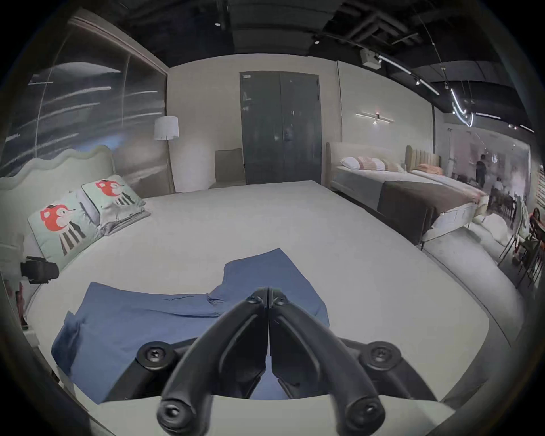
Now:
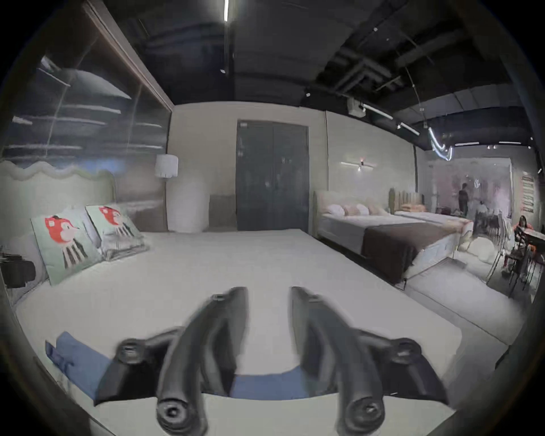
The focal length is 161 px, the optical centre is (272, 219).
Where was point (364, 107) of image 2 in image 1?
[380, 59]
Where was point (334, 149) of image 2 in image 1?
[348, 100]
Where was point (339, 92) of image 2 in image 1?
[352, 41]
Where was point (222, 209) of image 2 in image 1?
[229, 165]
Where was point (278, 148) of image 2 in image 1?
[286, 98]
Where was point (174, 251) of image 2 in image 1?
[175, 212]
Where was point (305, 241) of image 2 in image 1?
[320, 193]
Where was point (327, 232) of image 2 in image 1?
[341, 185]
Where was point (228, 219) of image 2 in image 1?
[235, 174]
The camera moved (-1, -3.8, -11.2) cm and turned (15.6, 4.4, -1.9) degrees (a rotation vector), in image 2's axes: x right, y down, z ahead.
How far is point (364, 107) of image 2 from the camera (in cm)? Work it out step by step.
Match in image 1: (380, 59)
Lens distortion: too large to triangulate
Depth by eye ≈ 235.7 cm
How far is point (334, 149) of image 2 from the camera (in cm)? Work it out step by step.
Match in image 1: (348, 100)
Lens distortion: too large to triangulate
Depth by eye ≈ 314.2 cm
